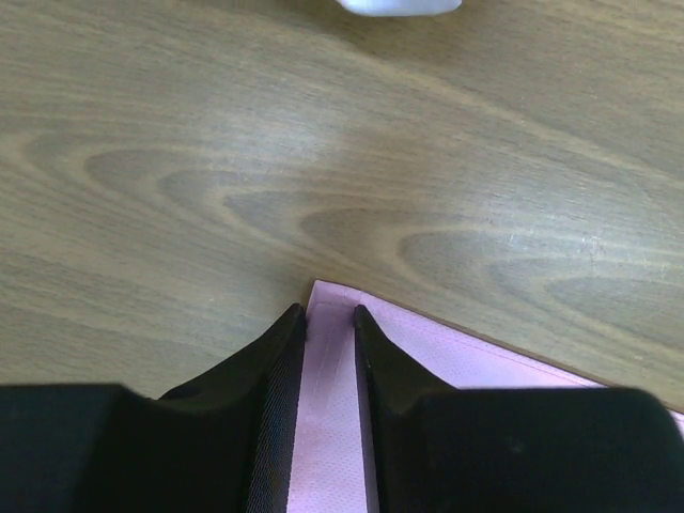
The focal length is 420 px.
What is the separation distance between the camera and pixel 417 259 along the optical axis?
150 mm

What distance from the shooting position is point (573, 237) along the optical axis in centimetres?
14.8

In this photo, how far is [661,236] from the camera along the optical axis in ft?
0.486

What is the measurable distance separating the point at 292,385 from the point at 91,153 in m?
0.106

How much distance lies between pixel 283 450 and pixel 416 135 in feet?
0.346

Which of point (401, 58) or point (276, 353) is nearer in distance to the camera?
point (276, 353)

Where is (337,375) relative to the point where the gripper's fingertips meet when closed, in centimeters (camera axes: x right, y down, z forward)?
(0.4, 2.4, 0.7)

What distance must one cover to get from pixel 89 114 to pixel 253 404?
0.410ft

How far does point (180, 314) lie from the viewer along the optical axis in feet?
0.503

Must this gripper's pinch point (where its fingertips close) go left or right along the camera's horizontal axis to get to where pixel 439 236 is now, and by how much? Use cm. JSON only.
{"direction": "right", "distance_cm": 4.0}

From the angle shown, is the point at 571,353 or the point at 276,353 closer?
the point at 276,353

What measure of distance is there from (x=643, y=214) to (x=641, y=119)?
3.3cm

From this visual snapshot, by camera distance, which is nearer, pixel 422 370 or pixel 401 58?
pixel 422 370

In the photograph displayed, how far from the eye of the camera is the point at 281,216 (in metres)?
0.147

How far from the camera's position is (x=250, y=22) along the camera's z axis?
13.6cm

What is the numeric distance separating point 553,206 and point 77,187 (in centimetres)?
16.7

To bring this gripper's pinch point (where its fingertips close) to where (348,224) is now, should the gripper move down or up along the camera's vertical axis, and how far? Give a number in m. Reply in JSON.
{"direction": "up", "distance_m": 0.032}

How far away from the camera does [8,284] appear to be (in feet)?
0.497

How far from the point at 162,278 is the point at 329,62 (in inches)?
3.75

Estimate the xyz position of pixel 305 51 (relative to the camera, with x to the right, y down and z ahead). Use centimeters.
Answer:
(-1.3, -6.9, 13.7)

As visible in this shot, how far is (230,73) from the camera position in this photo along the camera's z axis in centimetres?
13.9

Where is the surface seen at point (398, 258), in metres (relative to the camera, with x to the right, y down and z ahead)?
(0.019, -0.001, 0.150)

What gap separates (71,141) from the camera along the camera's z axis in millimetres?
142

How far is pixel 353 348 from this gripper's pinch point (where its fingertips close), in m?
0.017

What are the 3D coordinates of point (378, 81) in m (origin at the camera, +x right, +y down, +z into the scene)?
(0.011, -0.060, 0.139)
